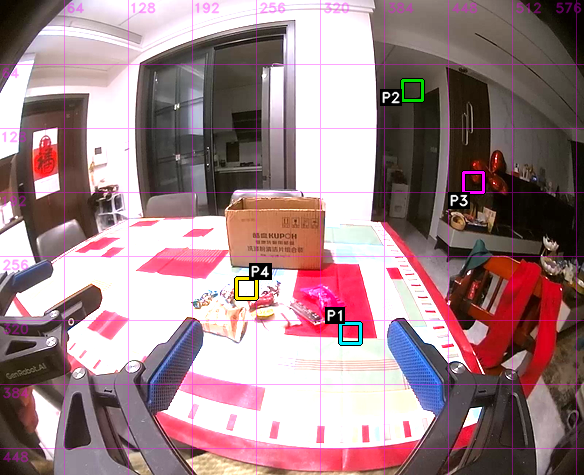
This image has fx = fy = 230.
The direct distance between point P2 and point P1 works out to 4.005 m.
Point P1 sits 0.358 m from the camera.
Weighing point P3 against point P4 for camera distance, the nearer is point P4.
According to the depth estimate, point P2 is 2.598 m from the camera.
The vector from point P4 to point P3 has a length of 2.848 m.
